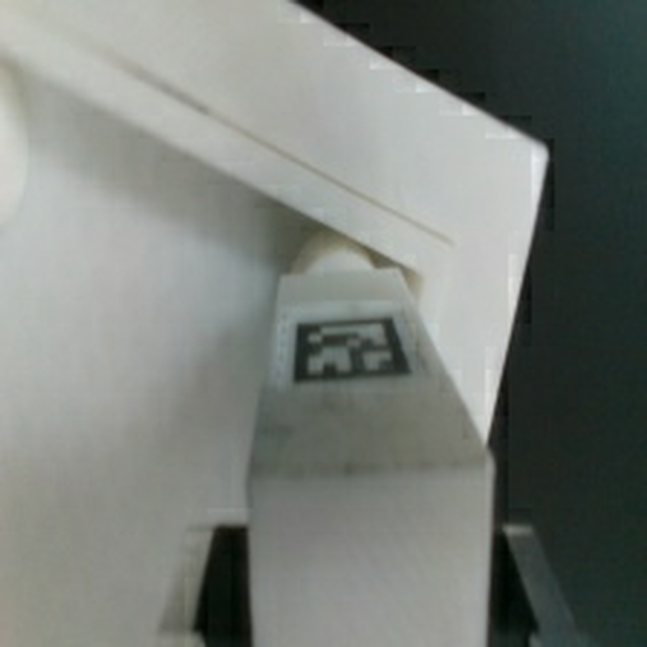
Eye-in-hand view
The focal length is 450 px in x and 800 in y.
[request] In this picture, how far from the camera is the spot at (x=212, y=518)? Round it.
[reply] 16 centimetres
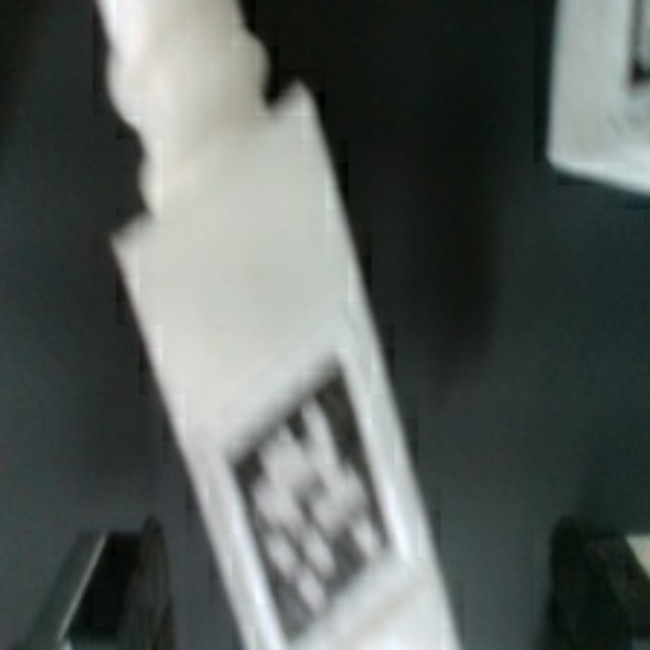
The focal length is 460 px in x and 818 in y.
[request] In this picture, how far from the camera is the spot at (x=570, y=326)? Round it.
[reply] 12 centimetres
